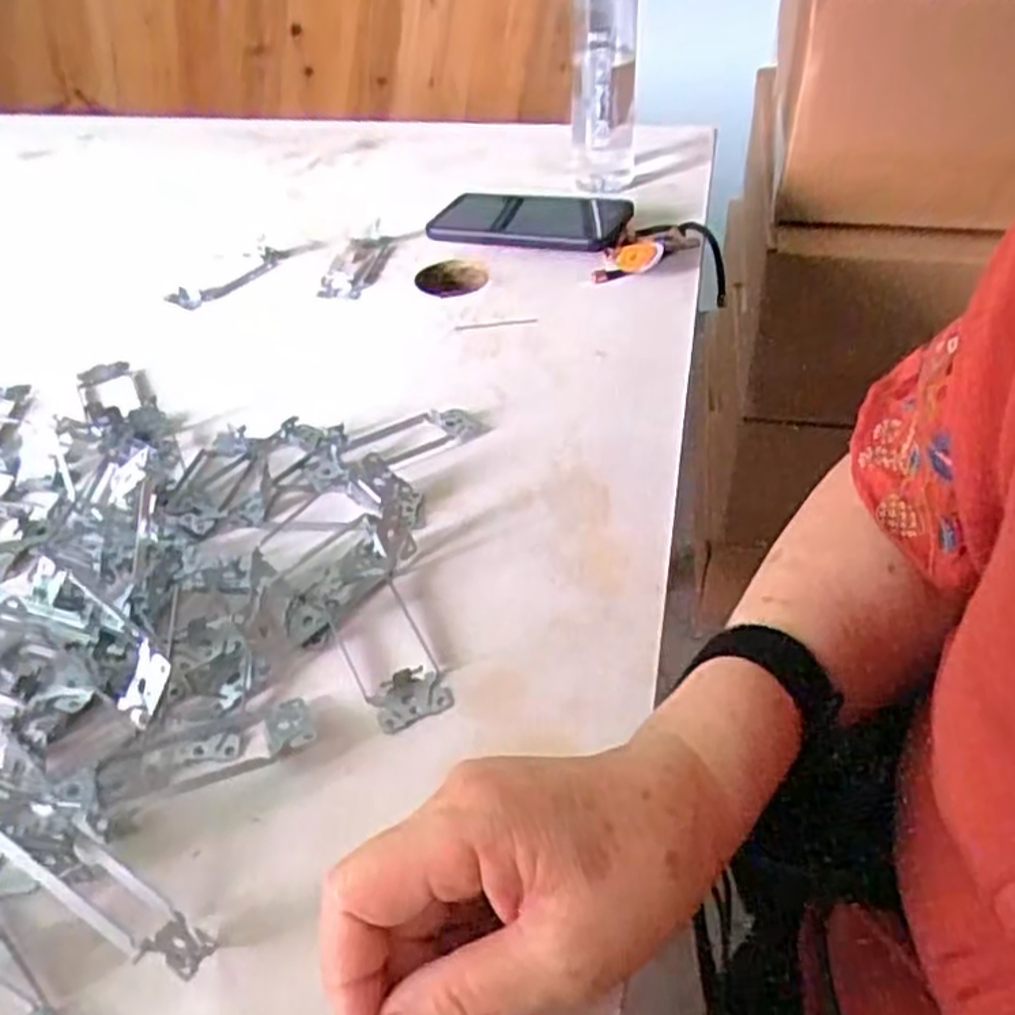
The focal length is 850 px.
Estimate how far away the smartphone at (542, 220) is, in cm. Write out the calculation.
Opposite edges: (427, 222), (627, 228)
Physical span across the view ~ 16.9 cm
Span in pixels = sqrt((627 - 427)**2 + (228 - 222)**2) = 200 px
Distance = focal length * physical span / span in pixels = 850 * 16.9 / 200 = 71.8 cm
